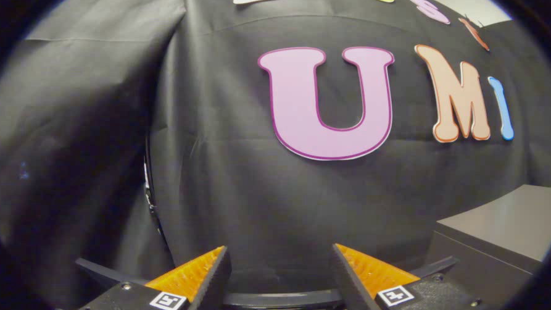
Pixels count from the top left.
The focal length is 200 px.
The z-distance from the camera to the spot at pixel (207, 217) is 388 mm.
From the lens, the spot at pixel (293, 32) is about 392 mm away.
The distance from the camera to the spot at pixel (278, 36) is 396 mm.
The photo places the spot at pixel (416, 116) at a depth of 357 mm.
